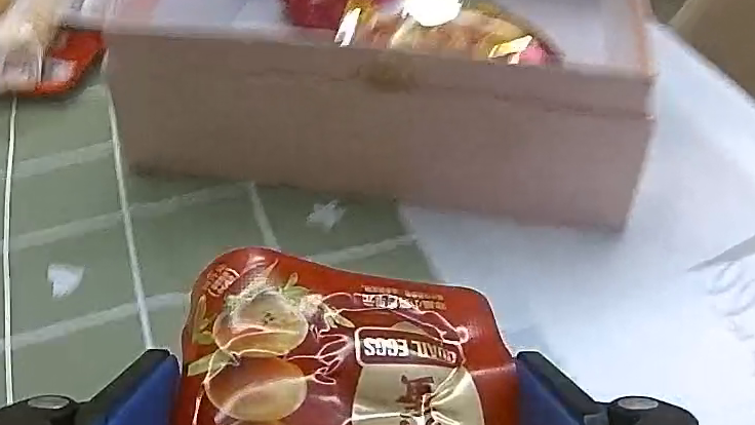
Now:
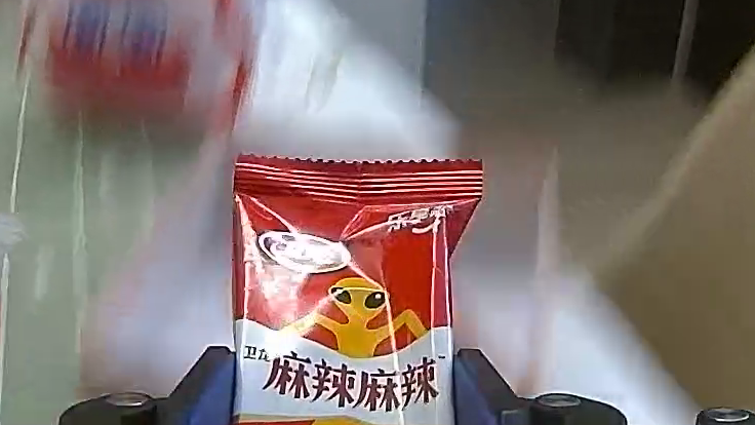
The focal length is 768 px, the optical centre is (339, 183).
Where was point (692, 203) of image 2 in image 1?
out of view
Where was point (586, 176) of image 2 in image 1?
hidden
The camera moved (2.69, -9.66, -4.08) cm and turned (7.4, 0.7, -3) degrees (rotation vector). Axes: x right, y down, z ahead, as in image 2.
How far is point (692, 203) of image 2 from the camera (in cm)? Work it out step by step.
Same point in image 1: out of view, so can't triangulate
Estimated depth ≈ 69.8 cm
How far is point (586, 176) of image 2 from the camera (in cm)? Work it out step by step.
Same point in image 1: hidden, so can't triangulate
Estimated depth ≈ 198.9 cm
